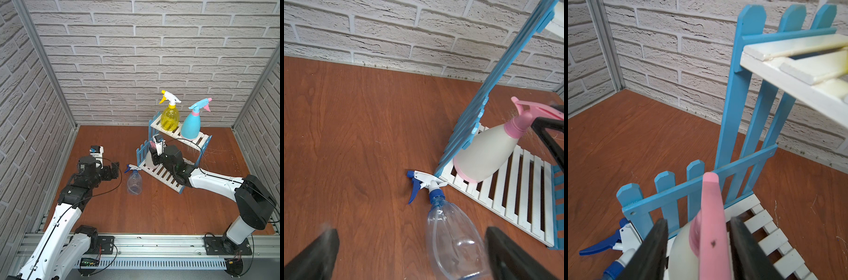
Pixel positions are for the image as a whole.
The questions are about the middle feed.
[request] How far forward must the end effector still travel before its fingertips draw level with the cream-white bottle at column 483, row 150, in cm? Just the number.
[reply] 19.6
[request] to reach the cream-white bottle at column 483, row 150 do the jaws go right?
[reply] yes
